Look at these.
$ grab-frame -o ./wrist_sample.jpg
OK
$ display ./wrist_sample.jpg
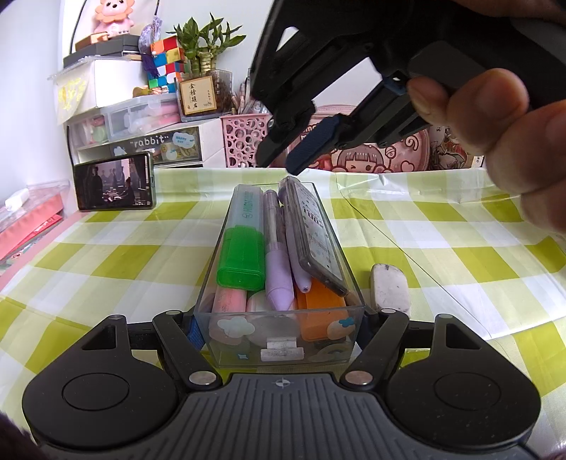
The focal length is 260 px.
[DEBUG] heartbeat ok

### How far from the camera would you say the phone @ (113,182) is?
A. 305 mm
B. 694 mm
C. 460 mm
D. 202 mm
A.

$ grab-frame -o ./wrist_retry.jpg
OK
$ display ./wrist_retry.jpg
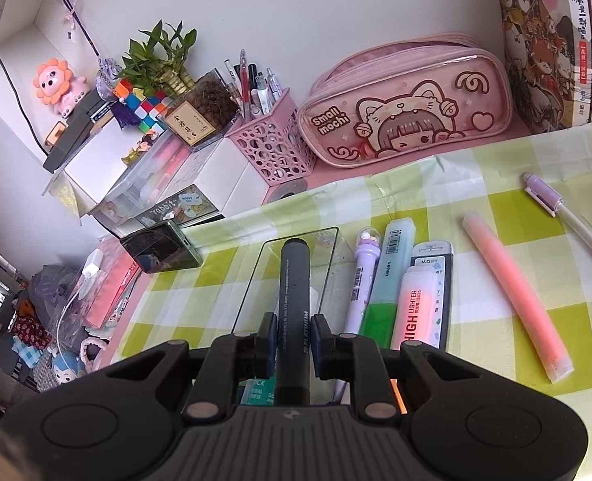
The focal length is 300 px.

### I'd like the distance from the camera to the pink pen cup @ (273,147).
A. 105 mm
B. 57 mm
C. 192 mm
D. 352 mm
D.

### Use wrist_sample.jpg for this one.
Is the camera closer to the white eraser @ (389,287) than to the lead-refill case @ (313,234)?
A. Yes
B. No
B.

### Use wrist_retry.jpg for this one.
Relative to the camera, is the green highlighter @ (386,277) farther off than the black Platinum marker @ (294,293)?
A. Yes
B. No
A.

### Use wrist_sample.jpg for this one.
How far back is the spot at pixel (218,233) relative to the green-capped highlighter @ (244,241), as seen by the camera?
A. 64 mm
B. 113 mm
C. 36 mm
B.

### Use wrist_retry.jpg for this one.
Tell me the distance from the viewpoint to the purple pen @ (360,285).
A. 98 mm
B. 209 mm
B.

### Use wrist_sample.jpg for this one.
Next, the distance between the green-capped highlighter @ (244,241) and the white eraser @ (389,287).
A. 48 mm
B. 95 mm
B.

